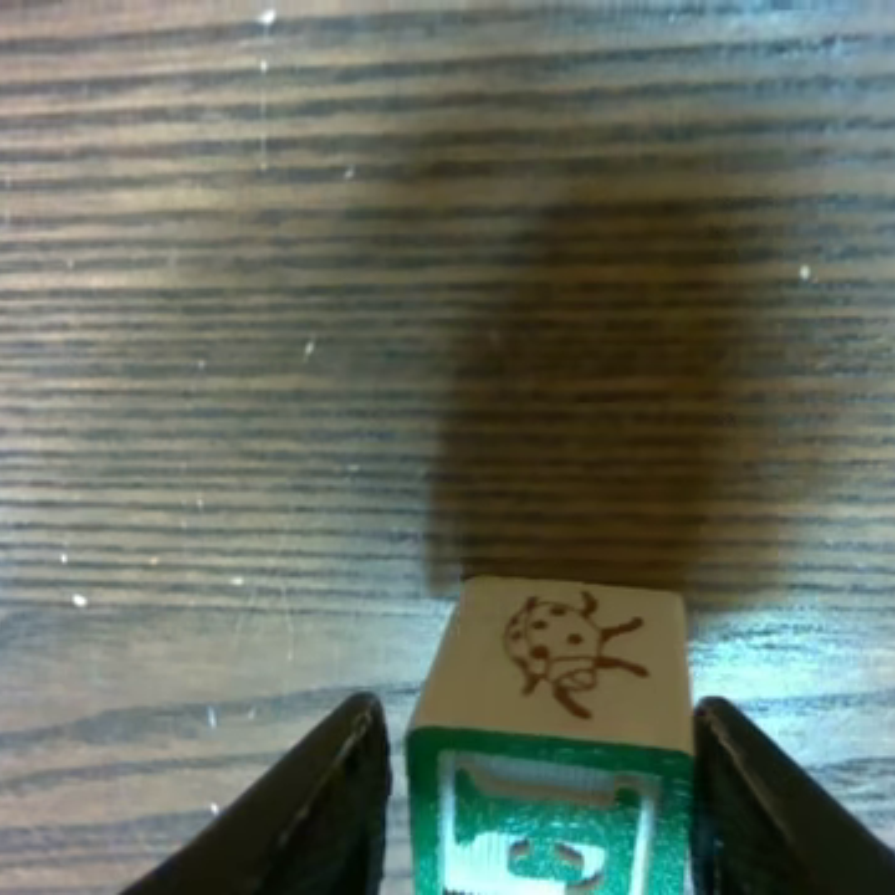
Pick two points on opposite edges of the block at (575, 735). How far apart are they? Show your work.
Actual span ≈ 2.9 cm
Opposite edges: (408, 735), (689, 735)
Apparent span = 689 − 408 = 281 px
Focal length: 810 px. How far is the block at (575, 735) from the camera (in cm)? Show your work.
Distance = focal length × actual span / apparent span = 810 × 2.9 / 281 = 8.4 cm
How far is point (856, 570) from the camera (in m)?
0.103
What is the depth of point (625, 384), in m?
0.098
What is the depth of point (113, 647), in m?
0.122
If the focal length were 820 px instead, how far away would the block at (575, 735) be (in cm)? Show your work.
Distance = focal length × actual span / apparent span = 820 × 2.9 / 281 = 8.5 cm
